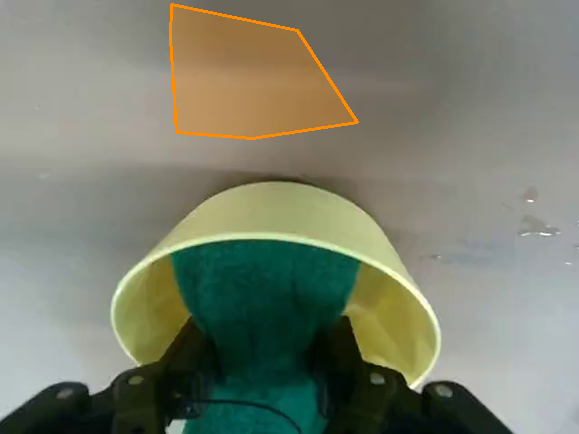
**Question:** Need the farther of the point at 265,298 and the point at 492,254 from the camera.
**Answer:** The point at 492,254

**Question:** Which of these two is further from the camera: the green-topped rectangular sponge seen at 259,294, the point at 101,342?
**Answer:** The point at 101,342

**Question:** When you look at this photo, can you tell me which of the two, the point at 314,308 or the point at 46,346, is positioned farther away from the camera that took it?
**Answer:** The point at 46,346

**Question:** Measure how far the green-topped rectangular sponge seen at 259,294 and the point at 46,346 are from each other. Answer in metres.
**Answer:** About 0.189 metres

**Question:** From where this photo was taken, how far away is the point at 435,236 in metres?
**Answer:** About 0.145 metres

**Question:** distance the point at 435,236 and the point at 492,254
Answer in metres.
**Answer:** About 0.029 metres

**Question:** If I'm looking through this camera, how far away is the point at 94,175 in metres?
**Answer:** About 0.135 metres

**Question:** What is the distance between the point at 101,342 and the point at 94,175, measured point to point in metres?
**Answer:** About 0.129 metres

